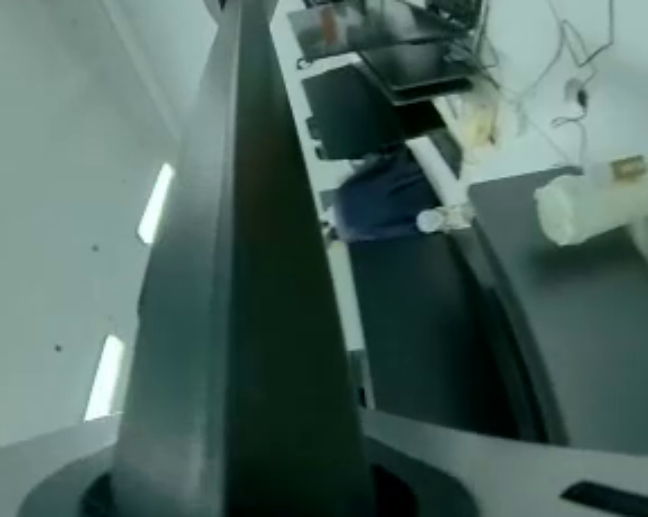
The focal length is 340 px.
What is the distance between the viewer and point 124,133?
357.6cm

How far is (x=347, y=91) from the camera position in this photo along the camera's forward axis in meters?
1.163

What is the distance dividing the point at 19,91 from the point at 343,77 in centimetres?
294.8

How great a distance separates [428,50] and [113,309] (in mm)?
3283

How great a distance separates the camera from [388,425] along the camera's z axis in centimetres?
8.8

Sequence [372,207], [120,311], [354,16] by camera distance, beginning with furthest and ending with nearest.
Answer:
[120,311] → [372,207] → [354,16]

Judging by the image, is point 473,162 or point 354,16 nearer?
point 354,16

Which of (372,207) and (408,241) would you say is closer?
(408,241)

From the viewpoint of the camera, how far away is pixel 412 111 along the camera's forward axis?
0.991 meters

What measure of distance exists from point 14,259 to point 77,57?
2531 millimetres

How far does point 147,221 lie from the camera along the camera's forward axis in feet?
9.839

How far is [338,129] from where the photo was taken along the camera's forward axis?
1034 millimetres

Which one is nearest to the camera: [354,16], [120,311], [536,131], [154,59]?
[536,131]

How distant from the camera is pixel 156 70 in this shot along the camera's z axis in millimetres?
3502

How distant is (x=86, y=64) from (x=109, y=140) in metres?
0.993

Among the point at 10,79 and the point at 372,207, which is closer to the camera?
the point at 372,207

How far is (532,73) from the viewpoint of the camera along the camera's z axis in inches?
25.32

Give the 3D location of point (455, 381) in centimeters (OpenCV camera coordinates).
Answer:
(21.1, 19.0, 53.2)

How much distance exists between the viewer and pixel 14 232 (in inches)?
76.14

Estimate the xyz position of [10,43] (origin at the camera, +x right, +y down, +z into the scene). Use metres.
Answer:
(-2.736, -1.999, 1.876)

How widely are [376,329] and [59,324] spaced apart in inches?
111.18

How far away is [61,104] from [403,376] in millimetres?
3795

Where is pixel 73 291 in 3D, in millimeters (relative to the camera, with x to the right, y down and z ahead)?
(-2178, 328, 2458)
